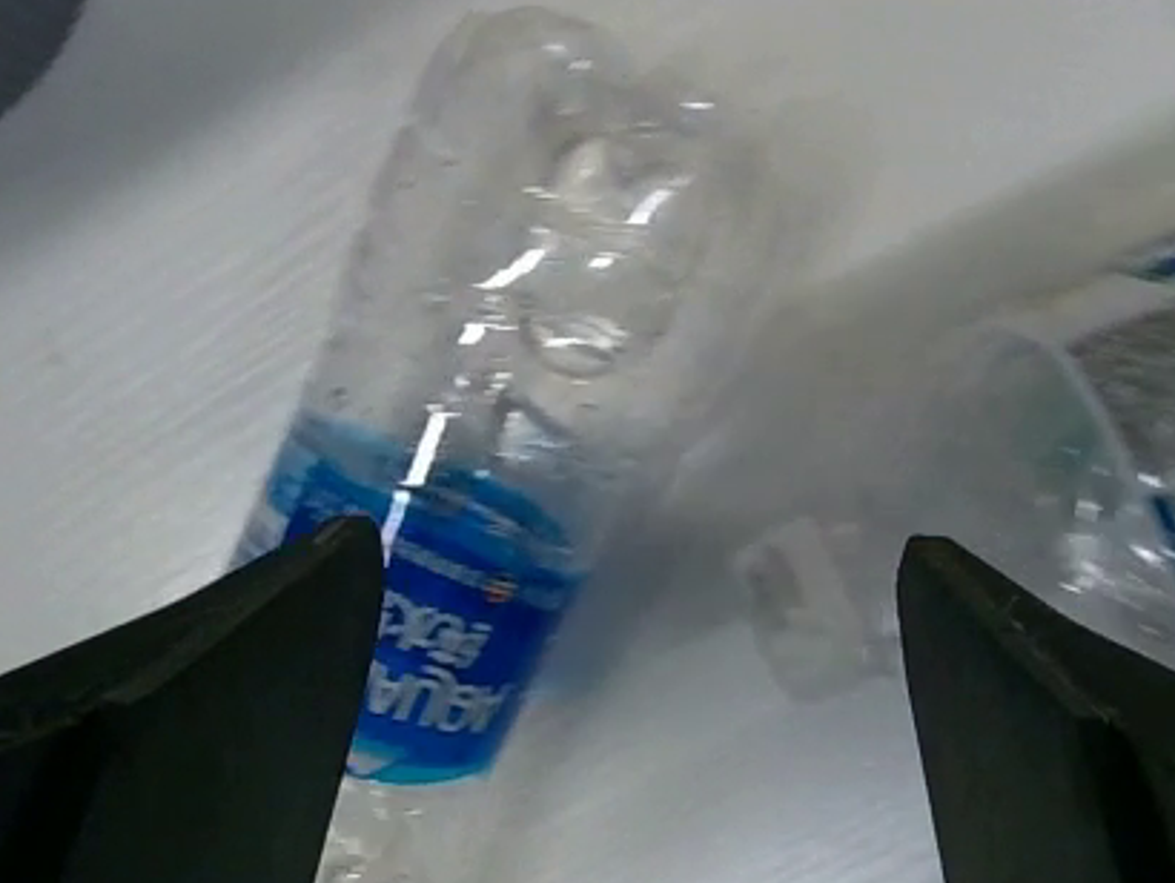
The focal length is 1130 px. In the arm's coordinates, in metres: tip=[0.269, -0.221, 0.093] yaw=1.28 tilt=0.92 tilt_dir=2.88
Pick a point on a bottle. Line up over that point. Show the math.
Bottle: at (568, 262)
Spot straight below the gripper: (663, 526)
Offset right in the picture ≈ -0.020 m
Offset up in the picture ≈ 0.053 m
Picture right, in the arm's axes = (cos(yaw), sin(yaw)) = (cos(1.28), sin(1.28)) = (0.287, 0.958)
Picture up, in the arm's axes = (-sin(yaw), cos(yaw)) = (-0.958, 0.287)
Move = offset right × picture right + offset up × picture up = -0.020 × (0.287, 0.958) + 0.053 × (-0.958, 0.287) = (-0.057, -0.004) m
New position = tip + move = (0.269, -0.221) + (-0.057, -0.004) = (0.212, -0.225) m
Length of the move = √((-0.057)² + (-0.004)²) = 0.057 m
Lined up already (within 0.02 m)? 0.057 ≥ 0.02, so no
